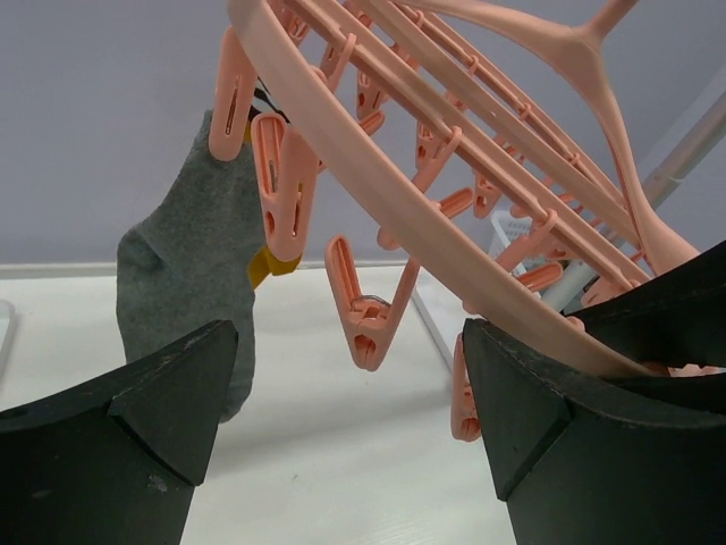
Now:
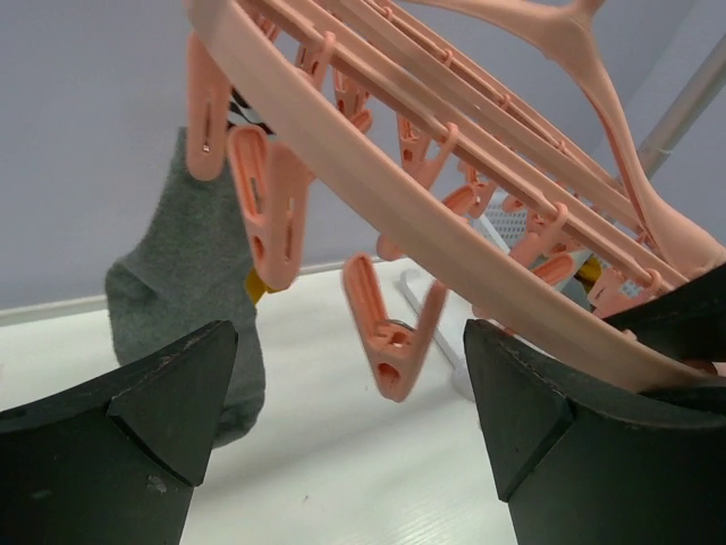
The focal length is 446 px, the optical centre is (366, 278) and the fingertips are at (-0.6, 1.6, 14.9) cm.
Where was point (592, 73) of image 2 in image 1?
[600, 94]
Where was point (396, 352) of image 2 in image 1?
[371, 324]
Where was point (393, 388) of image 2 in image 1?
[367, 358]
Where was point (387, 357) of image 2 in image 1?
[363, 328]
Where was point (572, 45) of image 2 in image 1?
[582, 66]
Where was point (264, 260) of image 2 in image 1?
[274, 234]
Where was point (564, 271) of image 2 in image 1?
[553, 277]
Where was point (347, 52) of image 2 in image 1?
[368, 54]
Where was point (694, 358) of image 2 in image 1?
[651, 360]
